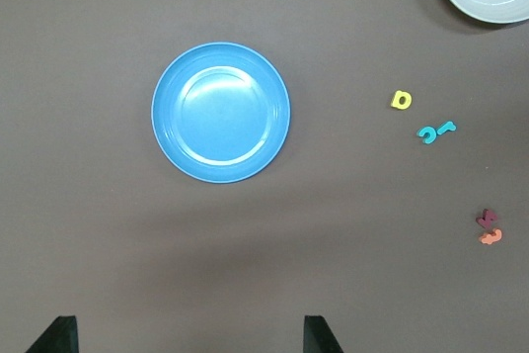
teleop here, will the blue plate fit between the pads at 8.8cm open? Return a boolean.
false
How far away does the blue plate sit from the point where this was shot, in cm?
56.1cm
